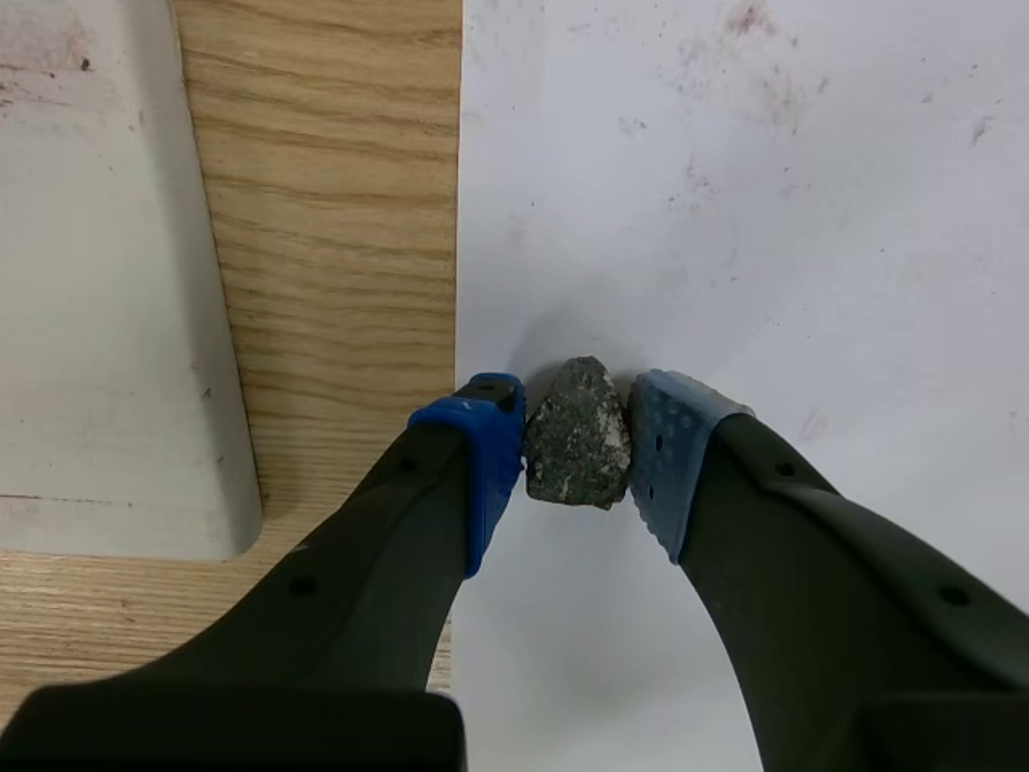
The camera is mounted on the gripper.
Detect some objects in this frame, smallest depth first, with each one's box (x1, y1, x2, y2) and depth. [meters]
1. white paper sheet: [453, 0, 1029, 772]; 0.104 m
2. white plastic tray: [0, 0, 260, 558]; 0.112 m

